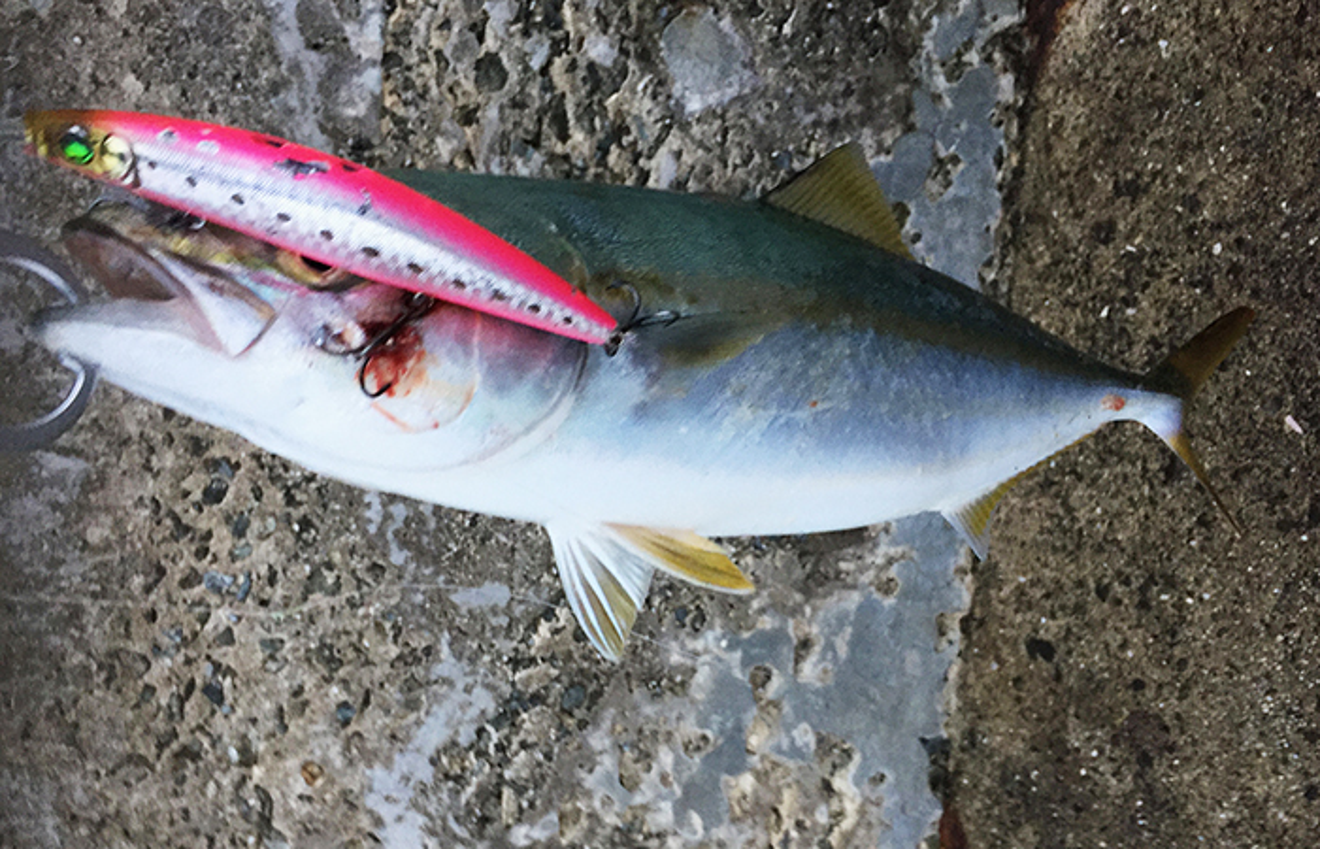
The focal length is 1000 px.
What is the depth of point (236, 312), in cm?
28.2
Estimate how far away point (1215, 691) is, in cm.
50.4
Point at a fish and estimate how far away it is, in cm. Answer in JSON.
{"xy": [649, 419], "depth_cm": 33.9}
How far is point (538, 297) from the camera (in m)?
0.289
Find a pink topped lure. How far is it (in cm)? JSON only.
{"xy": [319, 212], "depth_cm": 26.6}
